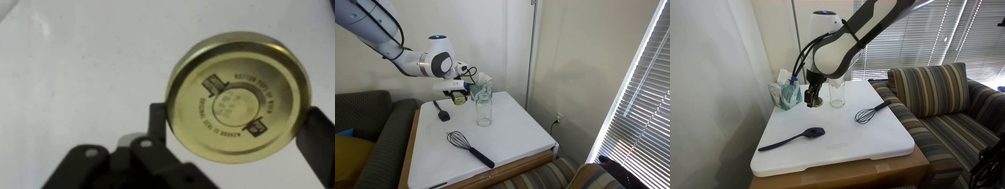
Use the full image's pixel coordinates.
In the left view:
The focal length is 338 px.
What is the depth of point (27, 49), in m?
0.274
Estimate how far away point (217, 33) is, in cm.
24.8
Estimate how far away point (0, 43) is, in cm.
27.3
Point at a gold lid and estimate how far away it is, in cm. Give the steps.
Location: (239, 101)
Opposite edges: (167, 109), (310, 86)
Size in the image = sqrt((310 - 167)^2 + (109 - 86)^2) = 145 px
Physical size ≈ 6.5 cm
Depth = focal length * physical size / size in the image = 338 * 6.5 / 145 = 15.2 cm
